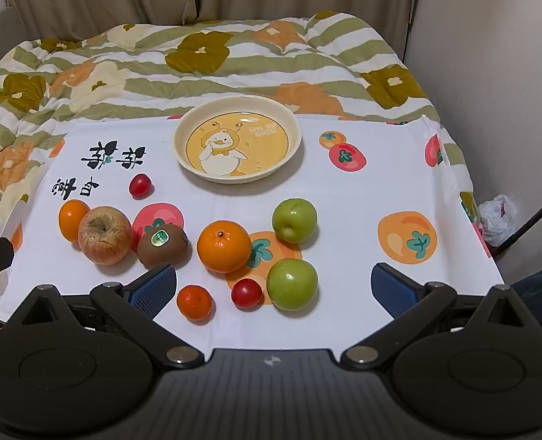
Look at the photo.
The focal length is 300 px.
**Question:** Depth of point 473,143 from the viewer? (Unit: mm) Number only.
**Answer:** 876

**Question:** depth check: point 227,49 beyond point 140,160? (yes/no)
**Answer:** yes

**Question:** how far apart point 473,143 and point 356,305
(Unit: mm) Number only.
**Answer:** 892

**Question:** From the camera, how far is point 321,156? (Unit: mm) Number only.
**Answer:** 463

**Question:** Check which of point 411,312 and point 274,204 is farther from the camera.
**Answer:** point 274,204

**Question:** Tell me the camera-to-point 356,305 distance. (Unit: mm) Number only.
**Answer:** 331

